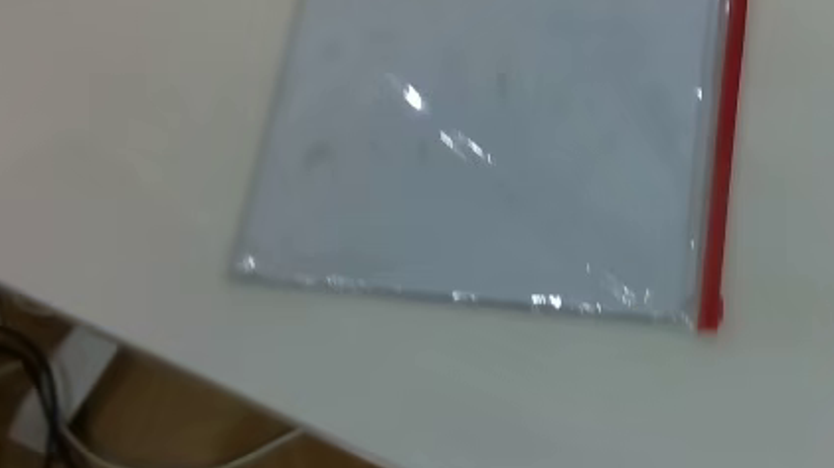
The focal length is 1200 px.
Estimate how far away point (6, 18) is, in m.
0.638
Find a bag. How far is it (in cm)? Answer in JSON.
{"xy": [520, 78], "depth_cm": 60.3}
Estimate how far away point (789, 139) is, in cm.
58.1
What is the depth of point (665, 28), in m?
0.609
